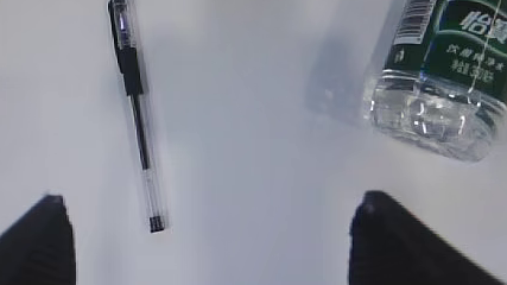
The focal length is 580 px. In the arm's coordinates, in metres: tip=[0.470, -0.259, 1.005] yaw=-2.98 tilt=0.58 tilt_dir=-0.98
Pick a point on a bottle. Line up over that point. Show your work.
Bottle: pixel (467, 27)
Where the gripper would land: (300, 166)
Offset right in the image ≈ 0.082 m
Offset up in the image ≈ 0.066 m
Image right, in the arm's axes = (cos(yaw), sin(yaw)) = (cos(-2.98), sin(-2.98)) = (-0.987, -0.161)
Image up, in the arm's axes = (-sin(yaw), cos(yaw)) = (0.161, -0.987)
Move = offset right · image right + offset up · image up = 0.082 · (-0.987, -0.161) + 0.066 · (0.161, -0.987) = (-0.070, -0.078) m
Target = tip + move = (0.470, -0.259) + (-0.070, -0.078) = (0.400, -0.337) m
Length of the move = √((-0.070)² + (-0.078)²) = 0.105 m
Lined up already (within 0.02 m)? 0.105 ≥ 0.02, so no
